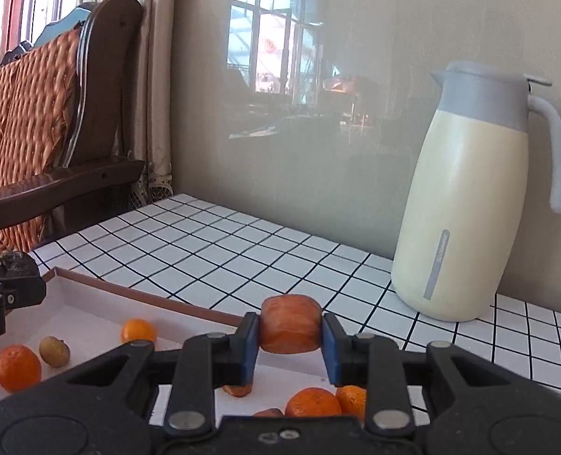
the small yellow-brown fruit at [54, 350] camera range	23.0 cm.
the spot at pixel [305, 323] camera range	13.3 cm.
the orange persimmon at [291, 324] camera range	13.2 cm.
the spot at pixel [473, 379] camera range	7.2 cm.
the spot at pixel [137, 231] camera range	49.6 cm.
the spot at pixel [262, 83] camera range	54.6 cm.
